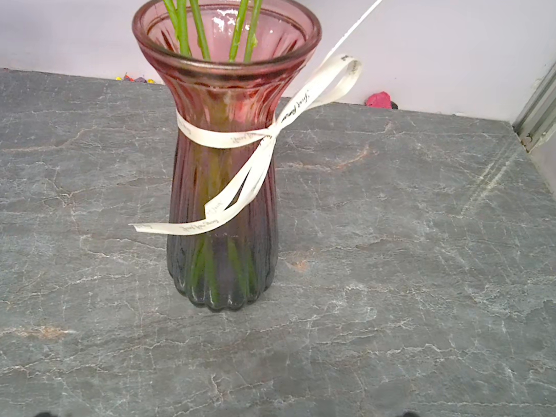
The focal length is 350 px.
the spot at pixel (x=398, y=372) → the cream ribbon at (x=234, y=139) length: 23.1 cm
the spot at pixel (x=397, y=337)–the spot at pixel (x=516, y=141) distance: 38.6 cm
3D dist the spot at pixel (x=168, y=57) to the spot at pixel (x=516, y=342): 36.4 cm
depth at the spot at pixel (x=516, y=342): 34.0 cm
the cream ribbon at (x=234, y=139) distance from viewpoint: 20.1 cm
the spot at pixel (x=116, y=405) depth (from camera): 24.1 cm
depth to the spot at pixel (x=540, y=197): 48.3 cm
